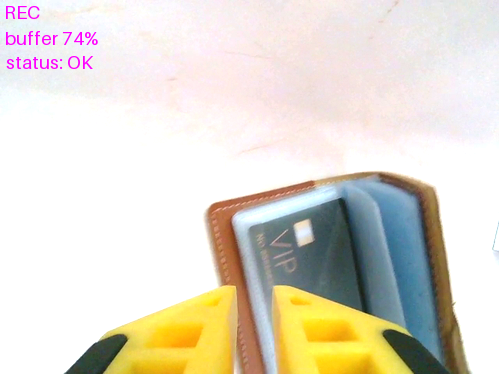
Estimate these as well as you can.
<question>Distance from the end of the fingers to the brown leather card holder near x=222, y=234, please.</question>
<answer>about 5.3 cm</answer>
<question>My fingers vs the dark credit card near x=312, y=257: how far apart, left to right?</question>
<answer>right by 3.0 cm</answer>
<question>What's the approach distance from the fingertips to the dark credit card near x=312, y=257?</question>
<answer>about 5.7 cm</answer>
